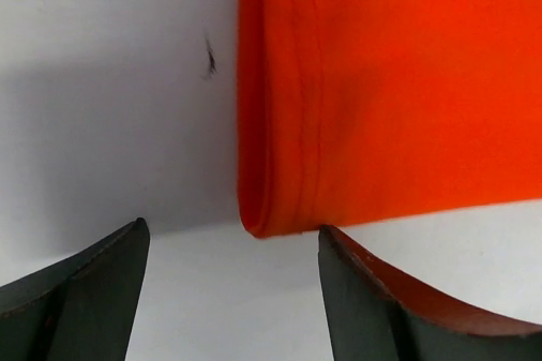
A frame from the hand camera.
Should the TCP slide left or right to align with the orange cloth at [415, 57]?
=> Right
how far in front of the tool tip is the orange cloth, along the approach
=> 0.037 m
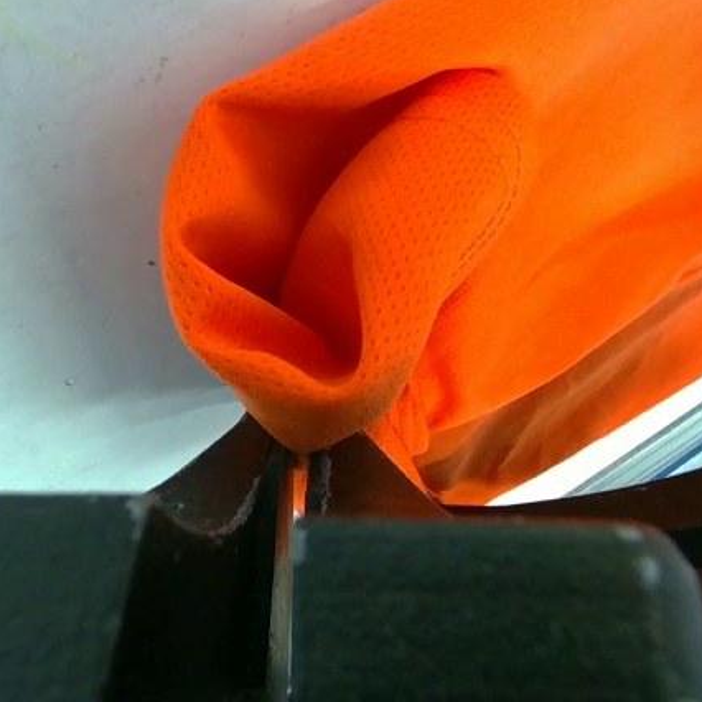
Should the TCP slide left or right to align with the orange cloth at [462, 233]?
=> Right
